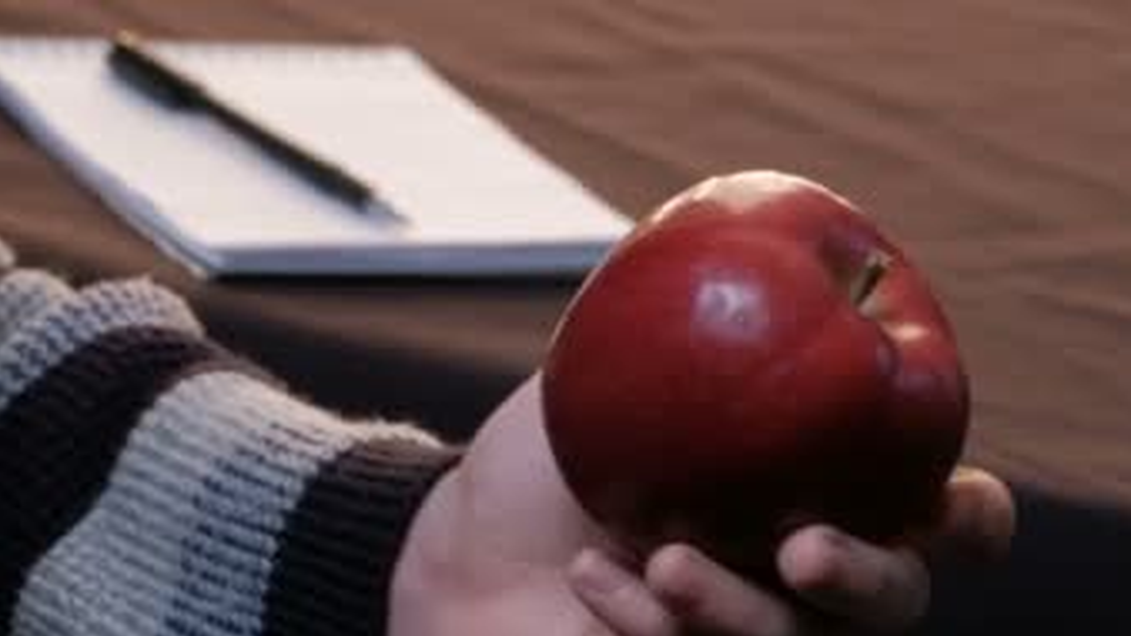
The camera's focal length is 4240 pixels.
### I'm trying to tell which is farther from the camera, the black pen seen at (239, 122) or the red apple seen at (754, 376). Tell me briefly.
The black pen is farther.

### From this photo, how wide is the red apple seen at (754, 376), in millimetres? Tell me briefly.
Close to 89 millimeters.

